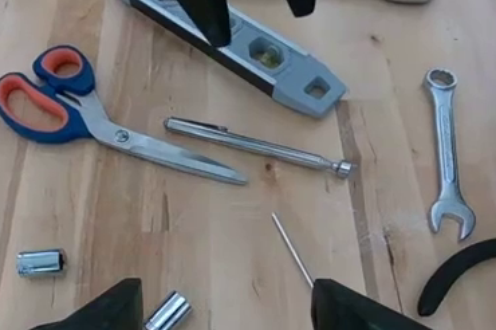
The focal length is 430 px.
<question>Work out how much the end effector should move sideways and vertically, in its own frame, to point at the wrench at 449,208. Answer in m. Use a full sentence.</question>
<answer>It's 0.150 meters to the right and 0.031 meters down in the gripper's frame.</answer>
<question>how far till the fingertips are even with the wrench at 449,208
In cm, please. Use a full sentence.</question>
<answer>The gripper's remaining advance to be level with the wrench at 449,208 is 15.4 centimeters.</answer>
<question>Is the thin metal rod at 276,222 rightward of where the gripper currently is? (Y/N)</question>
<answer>Y.</answer>
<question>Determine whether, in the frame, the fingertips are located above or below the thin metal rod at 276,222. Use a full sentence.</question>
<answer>The fingertips appear below the thin metal rod at 276,222 in the frame.</answer>
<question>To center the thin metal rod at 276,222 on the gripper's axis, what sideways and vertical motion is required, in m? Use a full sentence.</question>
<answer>It's 0.045 meters to the right and 0.042 meters down in the gripper's frame.</answer>
